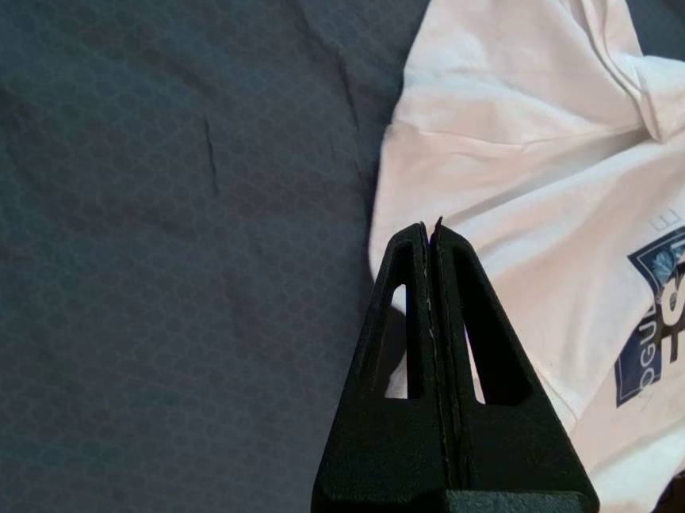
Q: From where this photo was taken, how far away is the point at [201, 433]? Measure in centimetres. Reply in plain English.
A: The distance between the lens and the point at [201, 433] is 22.8 centimetres.
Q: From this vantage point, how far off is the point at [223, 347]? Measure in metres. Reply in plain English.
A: The point at [223, 347] has a depth from the camera of 0.230 metres.
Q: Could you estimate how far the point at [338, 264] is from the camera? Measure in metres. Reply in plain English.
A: From the viewpoint of this photo, the point at [338, 264] is 0.242 metres away.
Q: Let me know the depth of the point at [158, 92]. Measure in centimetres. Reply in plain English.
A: The distance from the camera to the point at [158, 92] is 21.4 centimetres.
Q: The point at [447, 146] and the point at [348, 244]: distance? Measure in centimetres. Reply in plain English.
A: In the real scene, the point at [447, 146] and the point at [348, 244] are separated by 6.8 centimetres, point to point.
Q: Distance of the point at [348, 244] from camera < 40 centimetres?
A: yep
